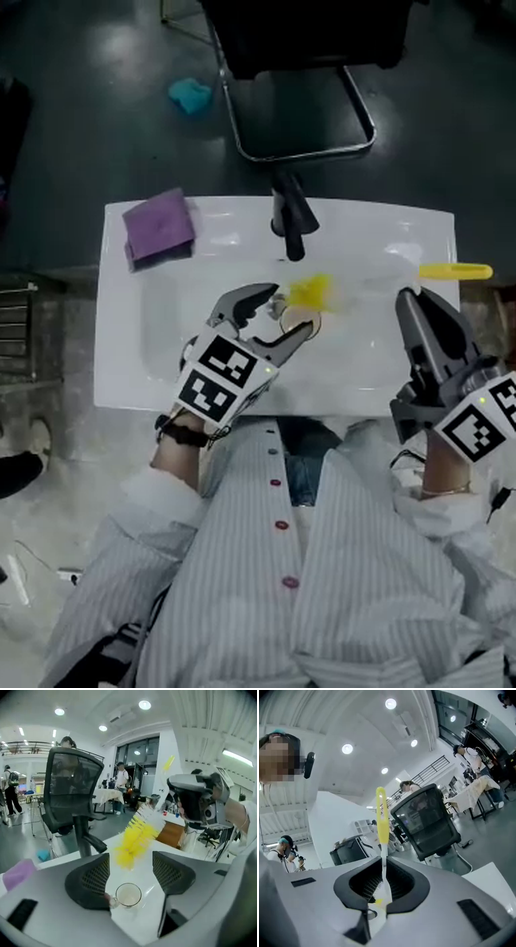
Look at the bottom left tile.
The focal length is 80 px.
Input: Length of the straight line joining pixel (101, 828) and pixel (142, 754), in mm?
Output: Around 4894 mm.
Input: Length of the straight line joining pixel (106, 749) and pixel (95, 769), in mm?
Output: Around 6946 mm.
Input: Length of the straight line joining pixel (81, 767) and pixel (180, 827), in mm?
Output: Around 1283 mm.
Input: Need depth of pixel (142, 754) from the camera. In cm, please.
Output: Around 379.0 cm.
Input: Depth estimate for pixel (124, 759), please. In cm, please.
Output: Around 464.2 cm.
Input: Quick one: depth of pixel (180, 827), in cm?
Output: Around 92.1 cm.
